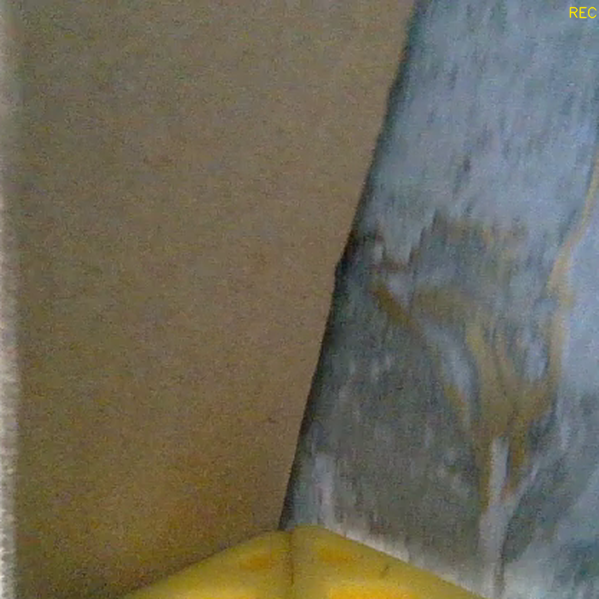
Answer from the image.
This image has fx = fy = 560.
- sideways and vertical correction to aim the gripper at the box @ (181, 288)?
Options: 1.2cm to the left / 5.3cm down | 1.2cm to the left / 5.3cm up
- 1.2cm to the left / 5.3cm up
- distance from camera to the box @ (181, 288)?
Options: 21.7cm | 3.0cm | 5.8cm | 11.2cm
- 5.8cm
